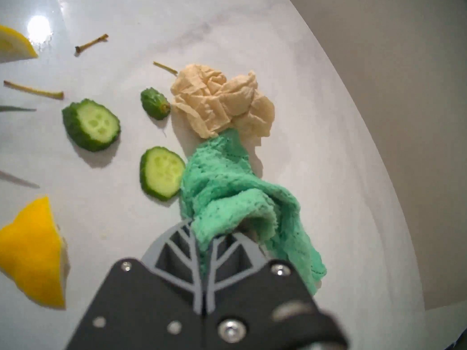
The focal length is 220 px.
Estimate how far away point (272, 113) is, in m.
0.157
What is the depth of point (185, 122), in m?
0.150
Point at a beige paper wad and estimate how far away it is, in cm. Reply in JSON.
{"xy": [221, 104], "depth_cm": 13.9}
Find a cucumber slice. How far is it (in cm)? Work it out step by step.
Position in the image: (162, 172)
Opposite edges: (139, 168), (181, 178)
Apparent size = √((181 − 139)² + (178 − 168)²) = 43 px
Physical size ≈ 2.5 cm
Depth = focal length × physical size / apparent size = 220 × 2.5 / 43 = 12.8 cm
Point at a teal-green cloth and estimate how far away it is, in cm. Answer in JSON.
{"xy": [231, 191], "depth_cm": 11.4}
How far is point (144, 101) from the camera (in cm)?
13.3
